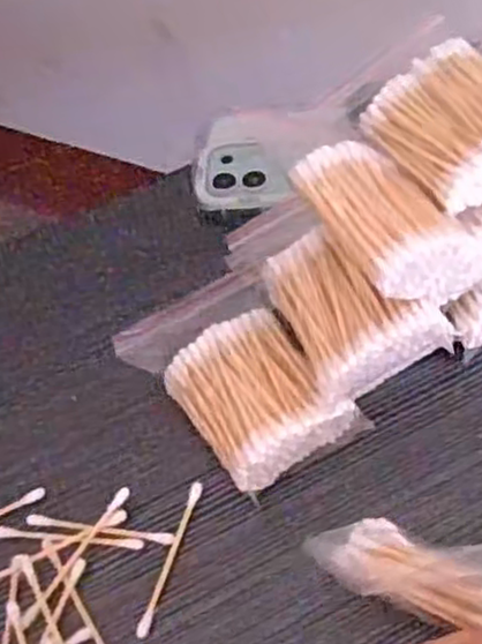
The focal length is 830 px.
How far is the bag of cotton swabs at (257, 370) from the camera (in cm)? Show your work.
Edge pixels: (178, 299), (304, 464)
Real span ≈ 9.9 cm
Span in pixels = √((304 - 178)² + (464 - 299)²) = 208 px
Distance = focal length × real span / span in pixels = 830 × 9.9 / 208 = 39.5 cm
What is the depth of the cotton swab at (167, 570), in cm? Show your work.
Edge pixels: (198, 481), (139, 639)
Real span ≈ 7.5 cm
Span in pixels = √((198 - 139)² + (639 - 481)²) = 169 px
Distance = focal length × real span / span in pixels = 830 × 7.5 / 169 = 36.8 cm
